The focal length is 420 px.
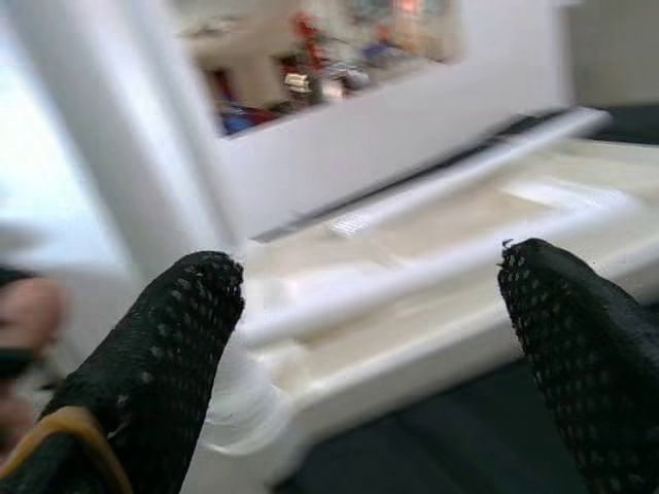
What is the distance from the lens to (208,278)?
85 mm

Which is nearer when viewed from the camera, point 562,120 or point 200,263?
point 200,263

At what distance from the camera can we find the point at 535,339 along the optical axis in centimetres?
8.3

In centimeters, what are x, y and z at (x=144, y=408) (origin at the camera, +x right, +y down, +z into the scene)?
(-2.6, 2.4, 6.0)

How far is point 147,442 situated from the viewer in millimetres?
61

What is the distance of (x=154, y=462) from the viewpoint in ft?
0.202

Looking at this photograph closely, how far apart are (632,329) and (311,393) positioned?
0.244 metres

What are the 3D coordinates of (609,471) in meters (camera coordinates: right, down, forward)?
(0.043, 0.035, 0.063)

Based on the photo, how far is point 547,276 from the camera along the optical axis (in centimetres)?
8.1

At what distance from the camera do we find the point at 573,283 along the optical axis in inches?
2.95

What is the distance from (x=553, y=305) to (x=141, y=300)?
0.076 meters

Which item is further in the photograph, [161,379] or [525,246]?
[525,246]

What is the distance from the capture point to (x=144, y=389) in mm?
60

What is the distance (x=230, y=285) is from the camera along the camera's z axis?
0.092 m

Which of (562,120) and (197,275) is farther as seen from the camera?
(562,120)

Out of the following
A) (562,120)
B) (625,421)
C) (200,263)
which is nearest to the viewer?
(625,421)

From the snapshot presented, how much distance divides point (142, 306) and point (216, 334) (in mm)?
17

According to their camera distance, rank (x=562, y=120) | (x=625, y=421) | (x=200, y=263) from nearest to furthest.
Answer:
(x=625, y=421)
(x=200, y=263)
(x=562, y=120)

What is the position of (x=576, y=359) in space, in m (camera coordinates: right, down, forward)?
(0.043, 0.020, 0.071)

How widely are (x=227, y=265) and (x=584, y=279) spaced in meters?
0.072

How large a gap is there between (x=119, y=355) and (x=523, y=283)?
7.8 cm

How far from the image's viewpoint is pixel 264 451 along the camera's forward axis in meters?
0.273
